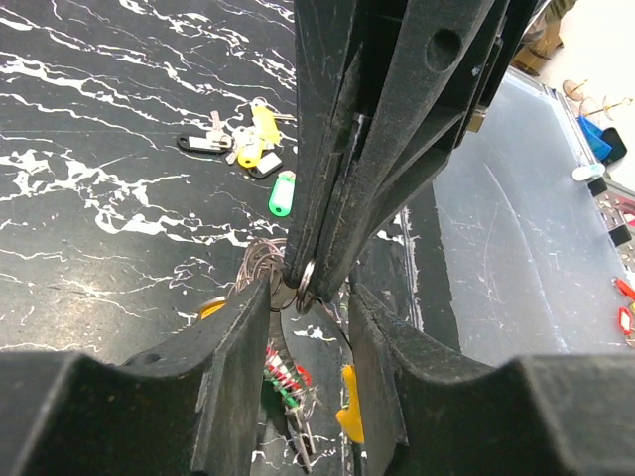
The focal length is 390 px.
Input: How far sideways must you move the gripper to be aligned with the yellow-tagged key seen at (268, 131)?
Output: I'd say 0.046 meters to the left.
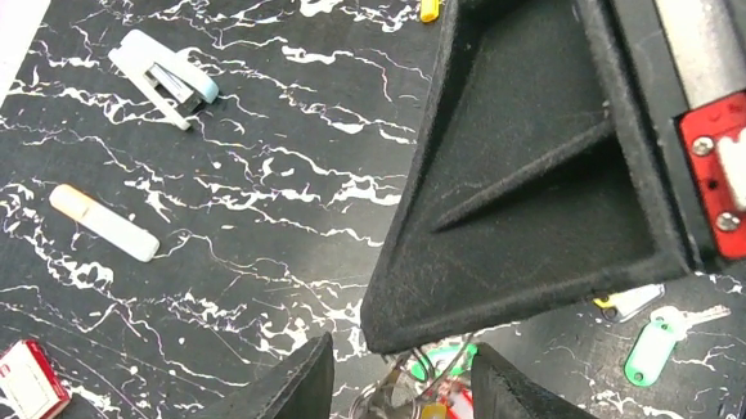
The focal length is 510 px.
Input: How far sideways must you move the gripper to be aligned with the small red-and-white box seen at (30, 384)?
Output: I'd say 0.312 meters to the left.
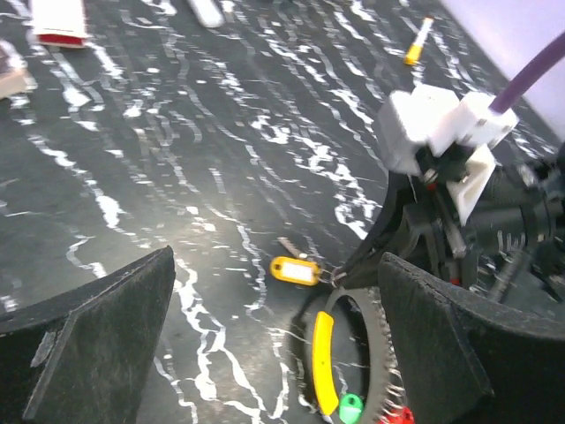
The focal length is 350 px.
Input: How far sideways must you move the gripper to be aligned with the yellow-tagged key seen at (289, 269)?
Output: I'd say 0.013 meters to the right.
